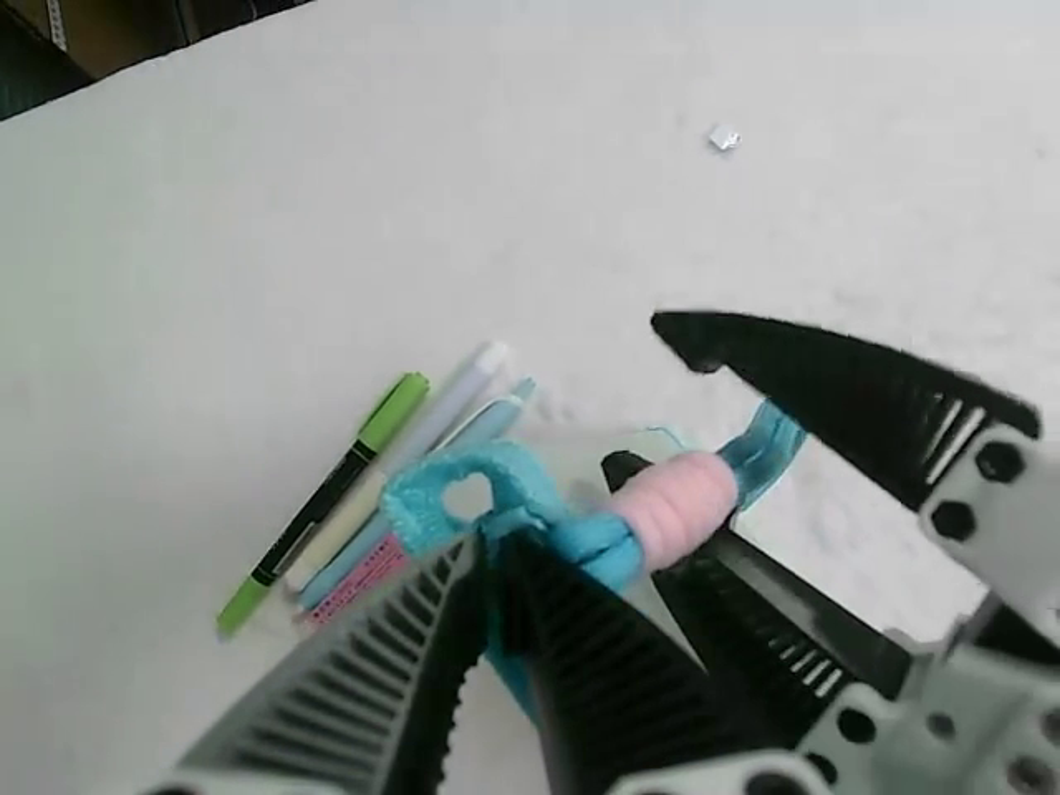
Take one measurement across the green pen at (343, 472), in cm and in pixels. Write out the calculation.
Physical size: about 14.0 cm
Edges: (217, 629), (422, 376)
Apparent size = sqrt((422 - 217)^2 + (629 - 376)^2) = 326 px
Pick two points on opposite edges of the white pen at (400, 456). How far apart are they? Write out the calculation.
Physical size: about 14.3 cm
Edges: (287, 585), (501, 343)
Apparent size = sqrt((501 - 287)^2 + (585 - 343)^2) = 323 px
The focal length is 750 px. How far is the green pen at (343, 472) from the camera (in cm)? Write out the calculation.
Distance = focal length * physical size / apparent size = 750 * 14.0 / 326 = 32.2 cm
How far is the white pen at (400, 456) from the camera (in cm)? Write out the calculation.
Distance = focal length * physical size / apparent size = 750 * 14.3 / 323 = 33.2 cm
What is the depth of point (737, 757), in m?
0.08
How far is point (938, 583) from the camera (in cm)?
30.4
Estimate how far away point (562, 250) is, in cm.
35.6
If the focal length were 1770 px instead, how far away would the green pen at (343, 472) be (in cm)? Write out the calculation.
Distance = focal length * physical size / apparent size = 1770 * 14.0 / 326 = 76.0 cm
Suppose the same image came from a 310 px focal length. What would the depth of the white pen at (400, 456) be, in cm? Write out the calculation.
Distance = focal length * physical size / apparent size = 310 * 14.3 / 323 = 13.7 cm
